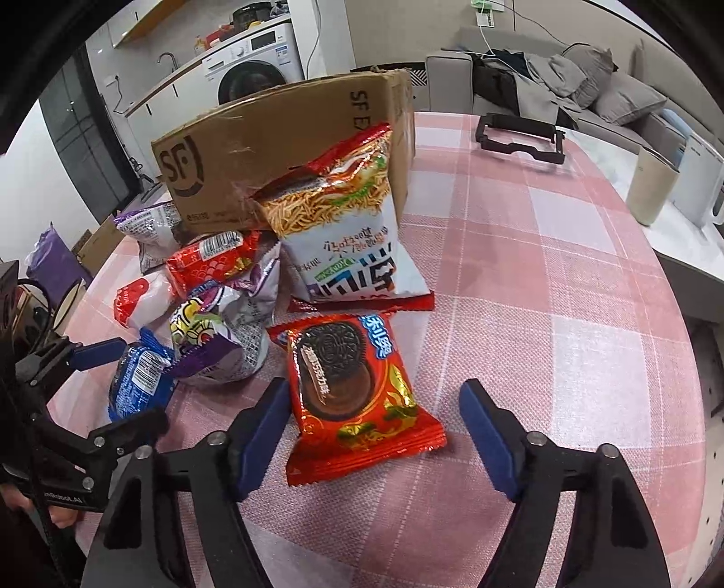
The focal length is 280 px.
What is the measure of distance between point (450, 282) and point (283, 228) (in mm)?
113

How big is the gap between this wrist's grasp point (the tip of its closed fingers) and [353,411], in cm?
2.0

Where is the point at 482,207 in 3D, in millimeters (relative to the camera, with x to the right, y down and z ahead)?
(99, -98, 229)

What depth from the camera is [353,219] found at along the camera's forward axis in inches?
5.35

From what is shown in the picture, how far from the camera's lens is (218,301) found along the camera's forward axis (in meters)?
0.122

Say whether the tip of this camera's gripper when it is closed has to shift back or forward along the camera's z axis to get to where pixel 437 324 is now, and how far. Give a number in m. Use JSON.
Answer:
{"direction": "forward", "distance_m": 0.039}

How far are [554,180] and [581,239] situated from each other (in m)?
0.113

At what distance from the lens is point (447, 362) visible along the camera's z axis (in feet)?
0.502

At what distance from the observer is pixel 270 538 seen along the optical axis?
0.342 ft

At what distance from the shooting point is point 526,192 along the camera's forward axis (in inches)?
9.47

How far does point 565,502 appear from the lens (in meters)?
0.095

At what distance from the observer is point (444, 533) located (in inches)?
3.96

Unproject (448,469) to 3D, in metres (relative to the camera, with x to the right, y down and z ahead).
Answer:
(0.037, 0.078, 0.120)

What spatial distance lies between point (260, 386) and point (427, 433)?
0.103 metres

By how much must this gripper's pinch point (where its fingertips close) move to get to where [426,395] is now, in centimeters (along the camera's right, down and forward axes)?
(2.7, 0.8, 1.5)

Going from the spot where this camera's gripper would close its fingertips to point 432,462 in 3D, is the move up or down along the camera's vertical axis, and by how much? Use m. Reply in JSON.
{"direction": "down", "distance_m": 0.038}

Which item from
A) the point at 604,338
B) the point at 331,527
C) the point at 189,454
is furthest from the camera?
the point at 604,338

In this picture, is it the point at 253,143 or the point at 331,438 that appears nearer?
the point at 331,438

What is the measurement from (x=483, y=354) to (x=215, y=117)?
245 mm

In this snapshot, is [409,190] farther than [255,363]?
Yes

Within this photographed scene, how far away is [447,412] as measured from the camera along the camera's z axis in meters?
0.137

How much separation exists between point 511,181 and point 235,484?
0.333m

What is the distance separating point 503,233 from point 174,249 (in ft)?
1.083

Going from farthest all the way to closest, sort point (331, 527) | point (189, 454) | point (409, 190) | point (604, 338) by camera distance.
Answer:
point (409, 190)
point (604, 338)
point (331, 527)
point (189, 454)

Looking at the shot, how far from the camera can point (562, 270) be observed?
7.05 inches

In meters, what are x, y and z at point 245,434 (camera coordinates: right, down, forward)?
(-0.042, 0.039, 0.077)
